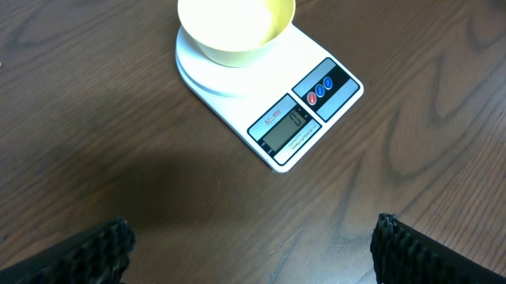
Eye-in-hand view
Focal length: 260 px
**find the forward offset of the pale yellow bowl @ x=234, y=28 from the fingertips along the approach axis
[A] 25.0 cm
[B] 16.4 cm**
[A] 25.0 cm

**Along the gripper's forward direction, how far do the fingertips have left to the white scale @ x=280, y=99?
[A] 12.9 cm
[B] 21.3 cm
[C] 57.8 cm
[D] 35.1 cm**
[B] 21.3 cm

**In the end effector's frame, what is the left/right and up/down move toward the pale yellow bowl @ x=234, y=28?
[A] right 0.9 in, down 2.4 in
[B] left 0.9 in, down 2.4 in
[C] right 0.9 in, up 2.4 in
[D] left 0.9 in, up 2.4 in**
[D] left 0.9 in, up 2.4 in

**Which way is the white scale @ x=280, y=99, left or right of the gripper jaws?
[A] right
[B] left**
[A] right

